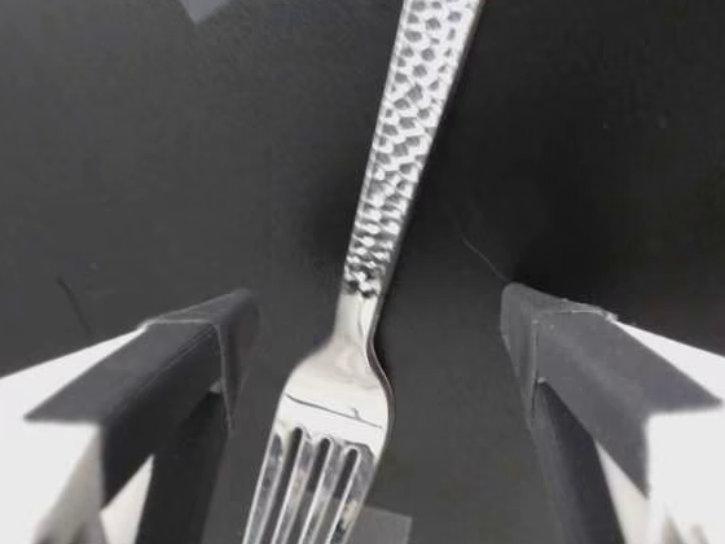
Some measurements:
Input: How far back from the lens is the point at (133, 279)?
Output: approximately 182 millimetres
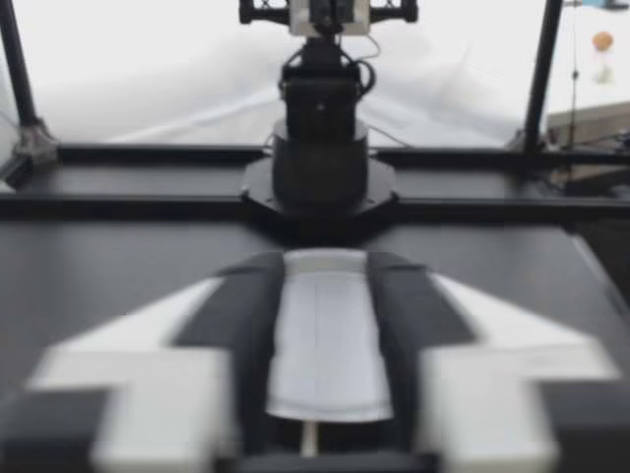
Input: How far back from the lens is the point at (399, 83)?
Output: approximately 1111 millimetres
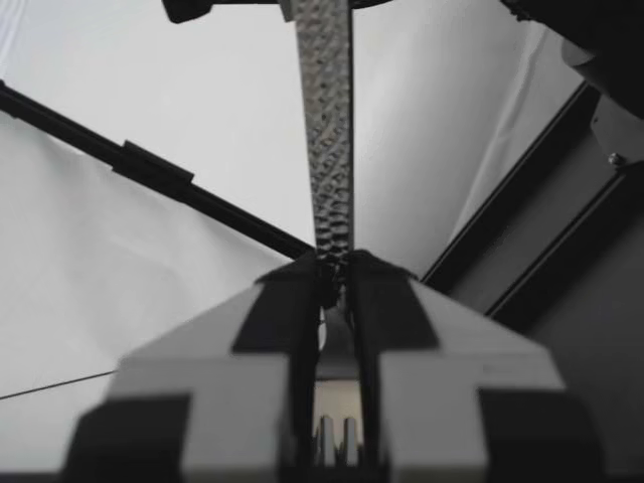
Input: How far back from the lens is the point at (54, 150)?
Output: approximately 750 millimetres
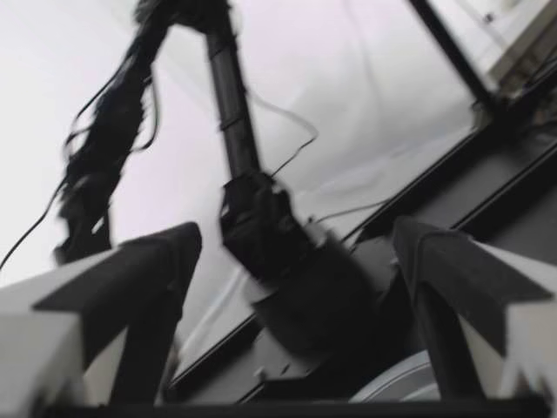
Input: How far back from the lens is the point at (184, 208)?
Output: approximately 1018 millimetres
